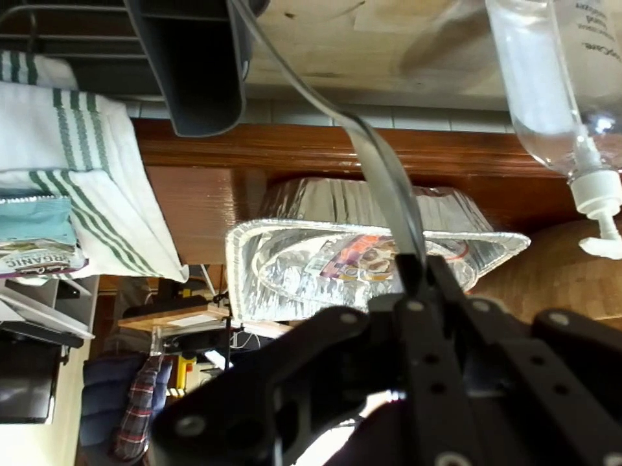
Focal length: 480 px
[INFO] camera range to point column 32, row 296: 2563 mm
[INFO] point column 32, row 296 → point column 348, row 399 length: 2864 mm
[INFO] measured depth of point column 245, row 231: 364 mm
